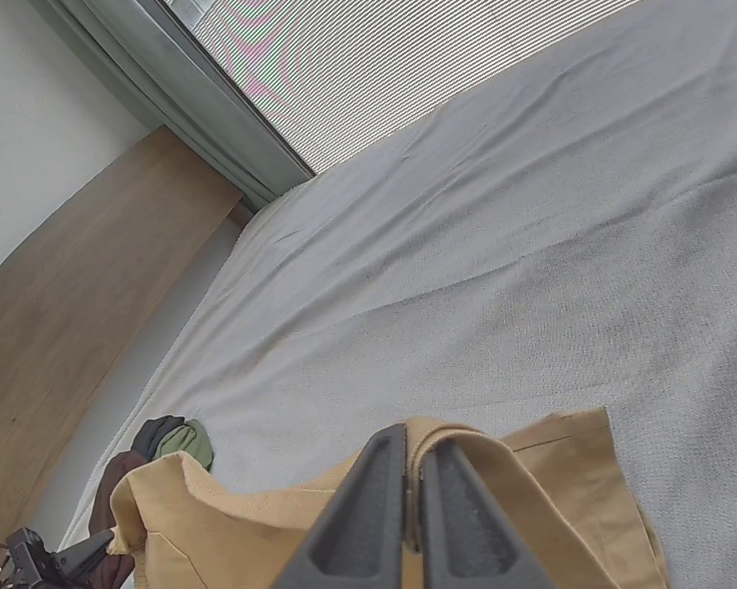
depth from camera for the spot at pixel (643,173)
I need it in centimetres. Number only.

30.0

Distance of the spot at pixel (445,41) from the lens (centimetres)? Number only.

86.8

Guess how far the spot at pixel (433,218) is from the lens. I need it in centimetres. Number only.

51.4

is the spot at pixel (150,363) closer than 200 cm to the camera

Yes

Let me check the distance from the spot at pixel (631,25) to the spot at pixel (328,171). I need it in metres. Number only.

0.884

